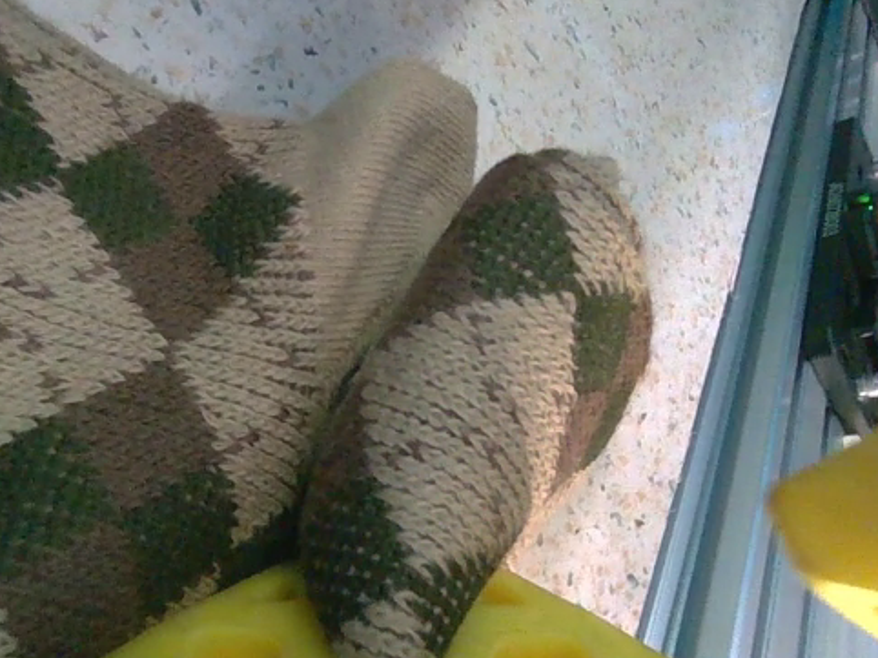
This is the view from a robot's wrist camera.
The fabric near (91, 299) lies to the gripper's left.
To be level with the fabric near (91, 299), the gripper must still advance 0.5 centimeters.
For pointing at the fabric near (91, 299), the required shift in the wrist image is up.
